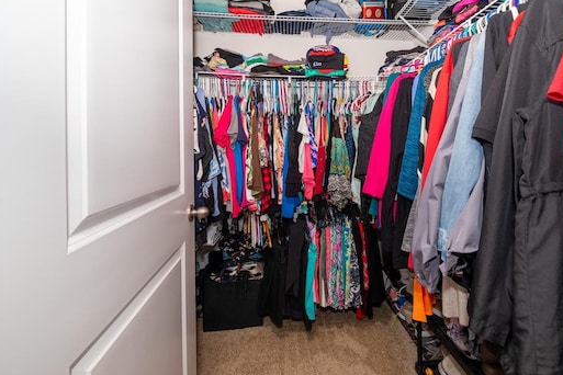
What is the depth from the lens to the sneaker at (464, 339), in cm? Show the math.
Edges: (445, 320), (479, 359)
Physical span across the view ≈ 18.9 cm
Span in the image = √((479 - 445)² + (359 - 320)²) = 52 px
Focal length ≈ 280 px
Depth = focal length · physical span / span in the image = 280 · 18.9 / 52 = 101.8 cm
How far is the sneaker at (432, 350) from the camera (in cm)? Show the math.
Edges: (432, 337), (432, 360)
Physical span across the view ≈ 12.1 cm
Span in the image = 360 - 337 = 23 px
Depth = focal length · physical span / span in the image = 280 · 12.1 / 23 = 147.3 cm
